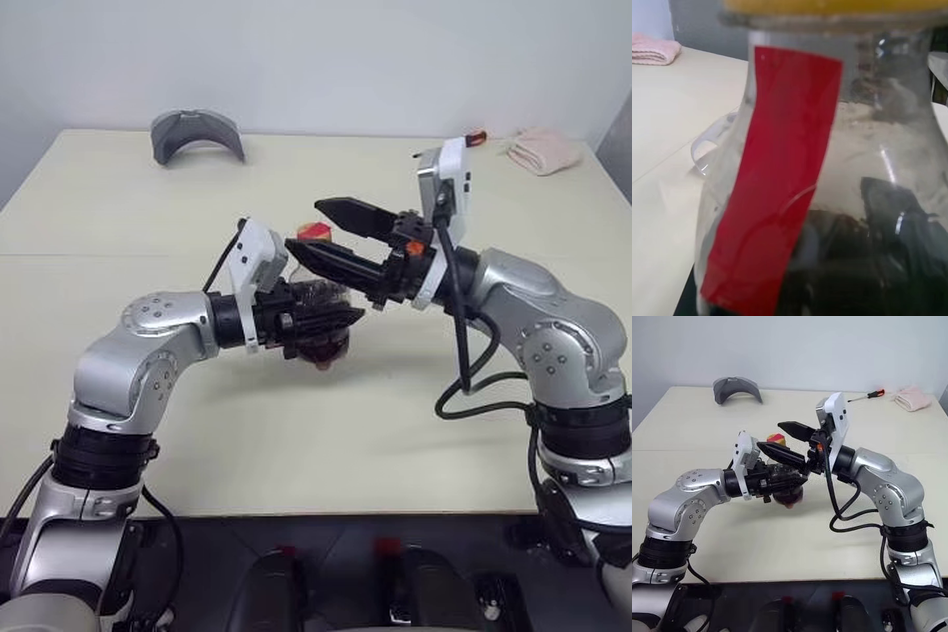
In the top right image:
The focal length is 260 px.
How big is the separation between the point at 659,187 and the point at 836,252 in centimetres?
25.0

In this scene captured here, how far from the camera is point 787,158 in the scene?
11.1 cm

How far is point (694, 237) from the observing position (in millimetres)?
243

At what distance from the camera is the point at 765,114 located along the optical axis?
119 millimetres

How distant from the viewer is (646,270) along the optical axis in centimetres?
21.3

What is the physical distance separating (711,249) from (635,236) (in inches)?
7.37

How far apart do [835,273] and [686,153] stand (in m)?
0.295

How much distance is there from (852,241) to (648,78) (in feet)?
1.869

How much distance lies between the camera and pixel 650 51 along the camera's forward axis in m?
0.582

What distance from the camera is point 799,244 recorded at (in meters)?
0.092

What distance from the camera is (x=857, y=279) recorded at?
9.3 cm

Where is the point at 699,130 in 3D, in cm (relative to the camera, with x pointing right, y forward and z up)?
(-13.4, 39.2, 4.2)

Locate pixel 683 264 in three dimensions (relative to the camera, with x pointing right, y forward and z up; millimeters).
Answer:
(-90, 221, -91)

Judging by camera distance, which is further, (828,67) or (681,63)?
(681,63)

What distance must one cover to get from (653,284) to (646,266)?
0.018 m

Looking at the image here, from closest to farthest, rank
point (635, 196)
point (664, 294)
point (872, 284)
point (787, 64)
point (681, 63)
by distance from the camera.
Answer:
point (872, 284)
point (787, 64)
point (664, 294)
point (635, 196)
point (681, 63)

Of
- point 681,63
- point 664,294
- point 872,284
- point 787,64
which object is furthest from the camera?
point 681,63

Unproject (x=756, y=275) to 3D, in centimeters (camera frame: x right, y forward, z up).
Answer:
(-1.3, 9.9, -4.5)

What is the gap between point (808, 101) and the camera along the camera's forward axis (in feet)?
0.407

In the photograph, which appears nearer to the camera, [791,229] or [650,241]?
[791,229]

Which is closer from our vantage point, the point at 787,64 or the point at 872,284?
the point at 872,284

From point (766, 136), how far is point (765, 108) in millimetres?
15

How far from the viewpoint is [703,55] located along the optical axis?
0.685m
